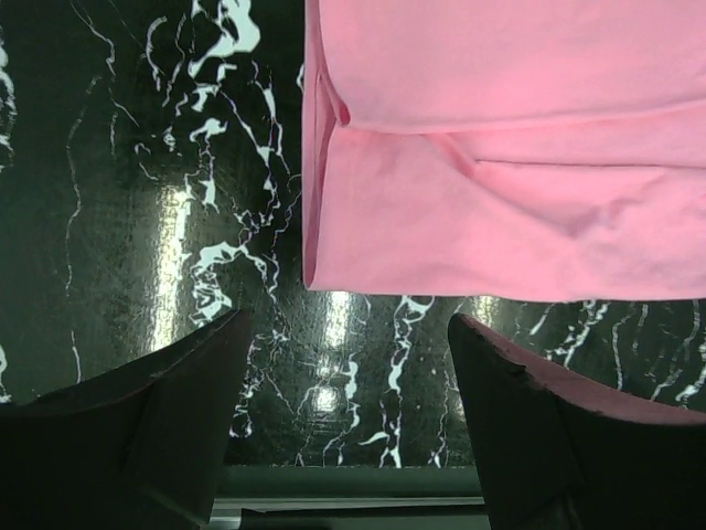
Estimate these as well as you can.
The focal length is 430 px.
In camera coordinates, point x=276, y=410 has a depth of 30.5 centimetres.
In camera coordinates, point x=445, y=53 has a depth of 28.1 centimetres.
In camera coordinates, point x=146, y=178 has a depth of 25.9 centimetres.
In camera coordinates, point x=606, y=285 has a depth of 33.7 centimetres.
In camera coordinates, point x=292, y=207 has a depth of 28.1 centimetres.
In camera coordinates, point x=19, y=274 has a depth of 25.4 centimetres.
